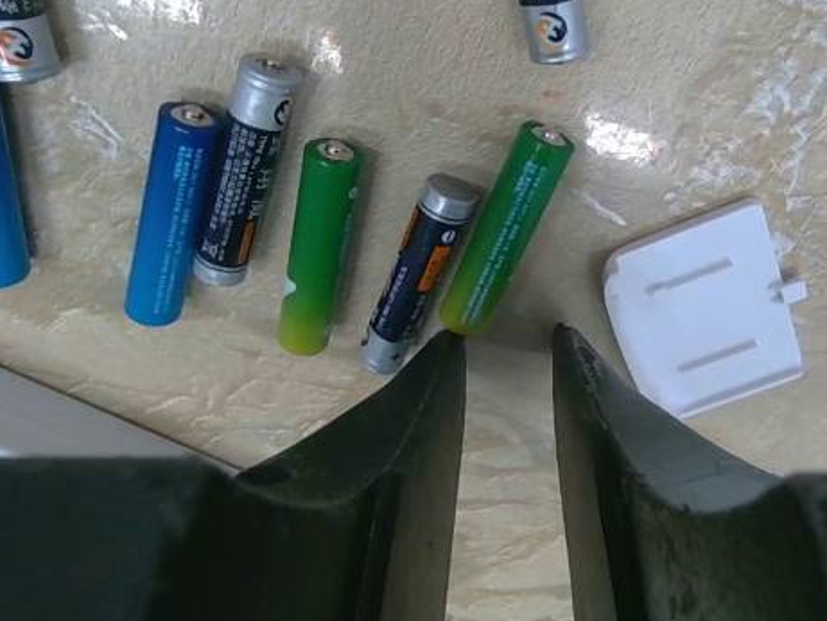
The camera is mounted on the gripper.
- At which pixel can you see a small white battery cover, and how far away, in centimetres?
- (704, 306), 15 cm
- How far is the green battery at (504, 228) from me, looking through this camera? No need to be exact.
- 12 cm.
